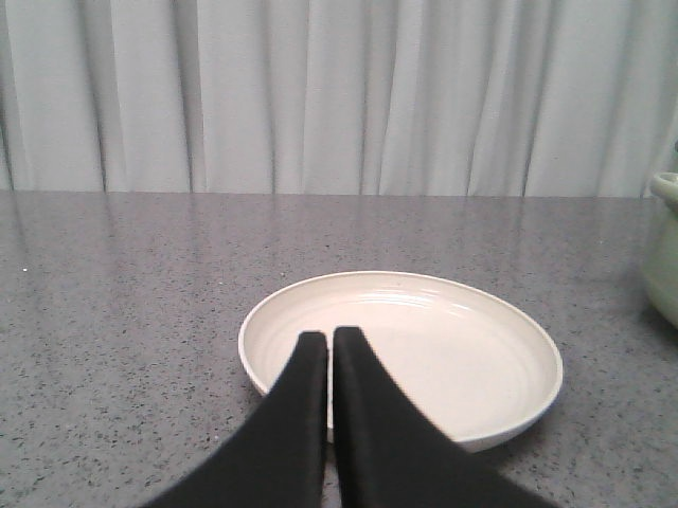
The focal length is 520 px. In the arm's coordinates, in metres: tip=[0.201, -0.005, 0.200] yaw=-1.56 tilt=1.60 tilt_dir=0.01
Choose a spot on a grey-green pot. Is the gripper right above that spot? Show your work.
Grey-green pot: pixel (660, 265)
Where the gripper would land: below the image
Error right in the image ≈ 0.250 m
Error up in the image ≈ 0.245 m
Image right, in the arm's axes = (cos(yaw), sin(yaw)) = (cos(-1.56), sin(-1.56)) = (0.011, -1.000)
Image up, in the arm's axes = (-sin(yaw), cos(yaw)) = (1.000, 0.011)
Move = error right * image right + error up * image up = 0.250 * (0.011, -1.000) + 0.245 * (1.000, 0.011) = (0.248, -0.247) m
Goal = tip + move = (0.201, -0.005) + (0.248, -0.247) = (0.449, -0.252) m
Distance to move = sqrt(0.248^2 + (-0.247)^2) = 0.350 m
Lined up (within 0.02 m)? 0.350 >= 0.02, so no
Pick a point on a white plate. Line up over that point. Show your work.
White plate: pixel (479, 367)
Where the gripper would land: below the image
Error right in the image ≈ 0.106 m
Error up in the image ≈ 0.184 m
Image right, in the arm's axes = (cos(yaw), sin(yaw)) = (cos(-1.56), sin(-1.56)) = (0.011, -1.000)
Image up, in the arm's axes = (-sin(yaw), cos(yaw)) = (1.000, 0.011)
Move = error right * image right + error up * image up = 0.106 * (0.011, -1.000) + 0.184 * (1.000, 0.011) = (0.185, -0.104) m
Goal = tip + move = (0.201, -0.005) + (0.185, -0.104) = (0.386, -0.109) m
Distance to move = sqrt(0.185^2 + (-0.104)^2) = 0.212 m
Lined up before the move (within 0.02 m)? 0.212 >= 0.02, so no
